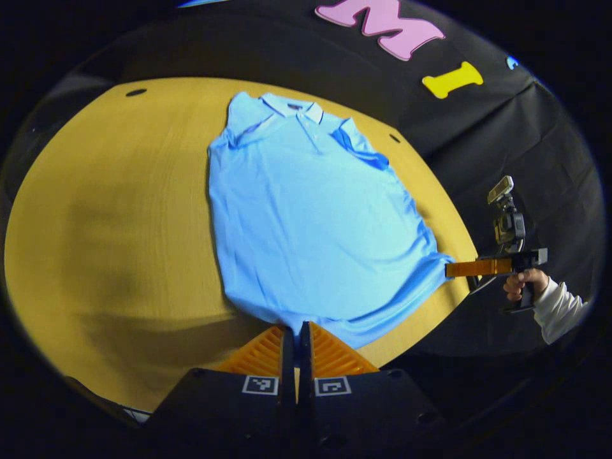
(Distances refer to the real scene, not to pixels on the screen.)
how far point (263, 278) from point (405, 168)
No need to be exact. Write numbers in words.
five hundred fifty millimetres
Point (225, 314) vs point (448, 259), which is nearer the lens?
point (225, 314)
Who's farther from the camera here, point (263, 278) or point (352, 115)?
point (352, 115)
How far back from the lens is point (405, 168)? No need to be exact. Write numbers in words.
five hundred thirty-eight millimetres
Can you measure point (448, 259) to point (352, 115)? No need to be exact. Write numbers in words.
five hundred ninety-seven millimetres
